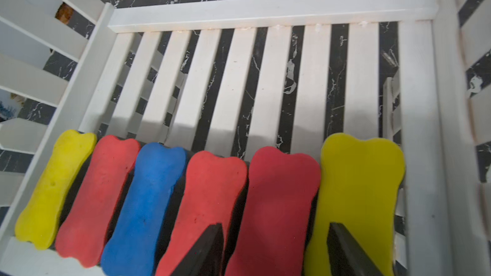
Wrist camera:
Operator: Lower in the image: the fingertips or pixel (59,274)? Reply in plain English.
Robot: In the image, pixel (59,274) appears lower than the fingertips.
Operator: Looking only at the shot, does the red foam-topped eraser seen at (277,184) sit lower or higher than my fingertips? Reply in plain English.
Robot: In the shot, the red foam-topped eraser seen at (277,184) appears higher than the fingertips.
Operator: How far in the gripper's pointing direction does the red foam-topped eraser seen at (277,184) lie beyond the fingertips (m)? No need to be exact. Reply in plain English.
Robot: The remaining forward travel before the fingers are even with the red foam-topped eraser seen at (277,184) is 0.02m.
